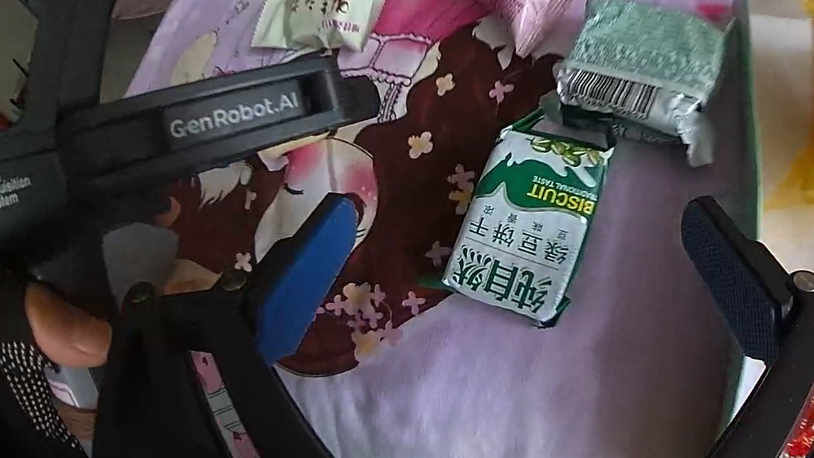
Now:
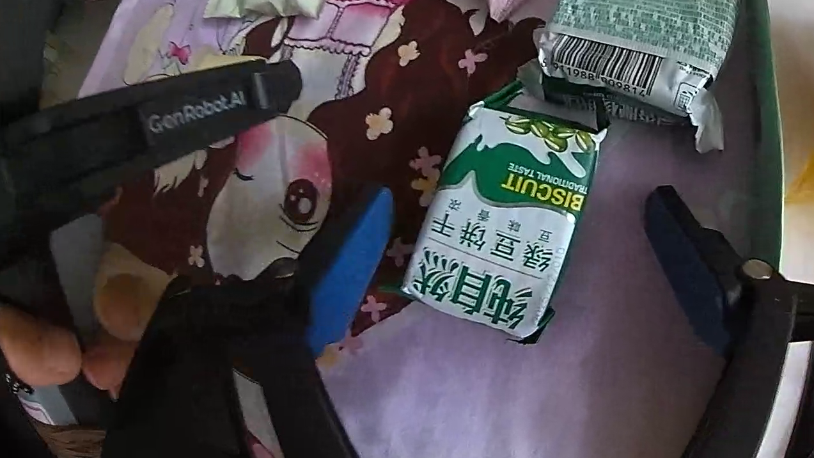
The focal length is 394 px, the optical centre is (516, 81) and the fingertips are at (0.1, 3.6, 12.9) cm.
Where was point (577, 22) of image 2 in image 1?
[589, 58]
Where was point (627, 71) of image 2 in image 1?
[630, 99]
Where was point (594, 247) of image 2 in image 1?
[603, 244]
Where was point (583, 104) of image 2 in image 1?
[594, 127]
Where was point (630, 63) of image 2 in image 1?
[632, 92]
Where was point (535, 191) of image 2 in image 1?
[555, 198]
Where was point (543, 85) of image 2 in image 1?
[561, 112]
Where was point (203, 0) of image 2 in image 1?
[249, 30]
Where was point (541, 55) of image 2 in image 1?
[559, 87]
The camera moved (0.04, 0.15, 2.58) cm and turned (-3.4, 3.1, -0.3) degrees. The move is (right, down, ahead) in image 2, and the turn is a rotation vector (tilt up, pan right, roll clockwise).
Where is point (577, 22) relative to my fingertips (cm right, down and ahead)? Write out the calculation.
Same point in image 1: (589, 58)
Lens distortion: too large to triangulate
Depth by eye ≈ 12.5 cm
Right of the camera = (x - centre x) × depth / focal length = (577 - 516) × 12.5 / 394 = 1.9 cm
Down from the camera = (y - centre y) × depth / focal length = (22 - 81) × 12.5 / 394 = -1.9 cm
Offset = (right, down, depth) - fingertips = (1.9, -1.9, 12.5) - (0.1, 3.6, 12.9) = (1.8, -5.5, -0.4) cm
Between the fingers? no
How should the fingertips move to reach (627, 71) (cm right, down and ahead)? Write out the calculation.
Same point in image 1: (630, 99)
Lens distortion: small
Without the rotation = (630, 99) rotated by (3.4, -3.1, 0.3) degrees = (607, 76)
Disparity in x = 607 - 627 = -20 px
Pixels from centre = 607 - 516 = 91 px
Depth = (focal length × move right - pixels from centre × move ahead) / disparity = (394 × 0.04 - 91 × 2.58) / (-20) = (15.76 - 234.78) / (-20) = -219.02 / (-20) = 11.0 cm
Right of the camera = (x - centre x) × depth / focal length = (627 - 516) × 11.0 / 394 = 3.1 cm
Down from the camera = (y - centre y) × depth / focal length = (71 - 81) × 11.0 / 394 = -0.3 cm
Offset = (right, down, depth) - fingertips = (3.1, -0.3, 11.0) - (0.1, 3.6, 12.9) = (3.0, -3.9, -1.9) cm
Between the fingers? no
